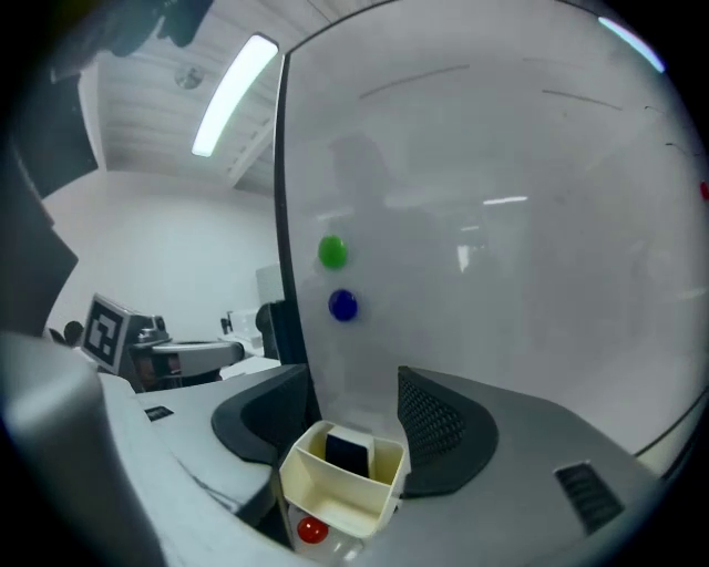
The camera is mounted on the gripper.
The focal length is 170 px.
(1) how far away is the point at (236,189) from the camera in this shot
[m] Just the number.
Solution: 2.00
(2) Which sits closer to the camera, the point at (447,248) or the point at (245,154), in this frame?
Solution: point at (447,248)
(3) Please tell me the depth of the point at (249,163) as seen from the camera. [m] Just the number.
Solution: 1.63
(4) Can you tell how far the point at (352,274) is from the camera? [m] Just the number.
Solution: 0.15
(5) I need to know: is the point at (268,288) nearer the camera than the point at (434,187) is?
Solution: No
